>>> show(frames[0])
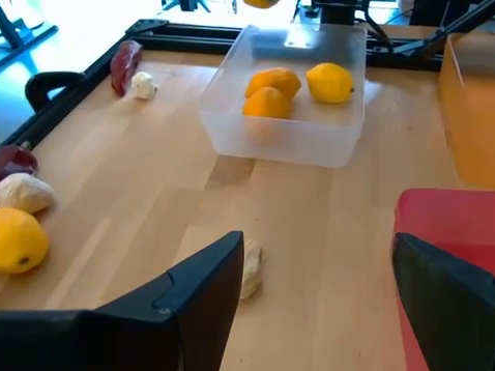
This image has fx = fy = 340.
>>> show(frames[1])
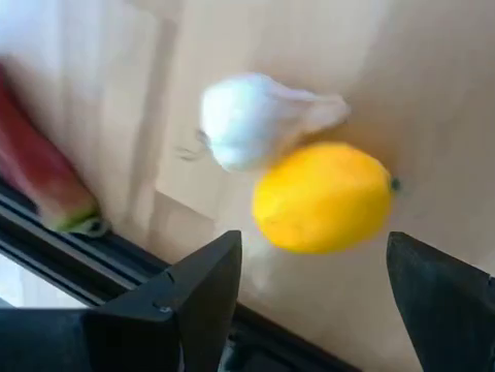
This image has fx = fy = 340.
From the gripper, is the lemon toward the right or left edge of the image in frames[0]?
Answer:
left
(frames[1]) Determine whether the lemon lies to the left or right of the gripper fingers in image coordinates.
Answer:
right
